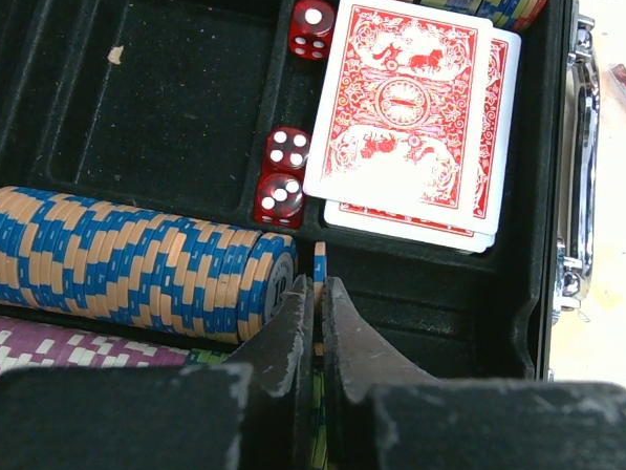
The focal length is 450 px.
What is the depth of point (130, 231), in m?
0.141
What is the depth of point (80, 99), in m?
0.173
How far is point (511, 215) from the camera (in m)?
0.173
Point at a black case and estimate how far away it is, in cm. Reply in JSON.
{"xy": [141, 131], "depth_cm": 18.5}
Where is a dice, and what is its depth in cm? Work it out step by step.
Pixel: (310, 31)
Endpoints: (290, 24), (332, 33)
Size in the image = sqrt((332 - 290)^2 + (33 - 24)^2) = 43 px
Real size ≈ 1.7 cm
Depth = focal length * real size / size in the image = 450 * 1.7 / 43 = 17.8 cm
